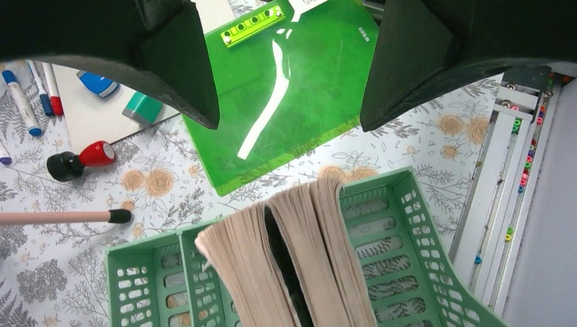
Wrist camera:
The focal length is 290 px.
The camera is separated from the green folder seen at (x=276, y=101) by 42.1 centimeters.
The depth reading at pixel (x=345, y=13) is 44.3 centimeters.
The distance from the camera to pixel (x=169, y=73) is 8.7 centimeters.
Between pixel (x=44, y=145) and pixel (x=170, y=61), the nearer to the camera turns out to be pixel (x=170, y=61).
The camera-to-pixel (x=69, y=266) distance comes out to 39.0 centimeters.
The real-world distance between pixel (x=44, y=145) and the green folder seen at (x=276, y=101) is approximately 36.9 centimeters.
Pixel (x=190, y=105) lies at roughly 10.7 centimeters from the camera.
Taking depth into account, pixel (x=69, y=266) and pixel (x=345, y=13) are 53.2 centimeters apart.
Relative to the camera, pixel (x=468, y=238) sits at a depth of 36.1 centimeters.
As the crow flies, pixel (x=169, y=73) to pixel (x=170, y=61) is 0.4 centimeters.
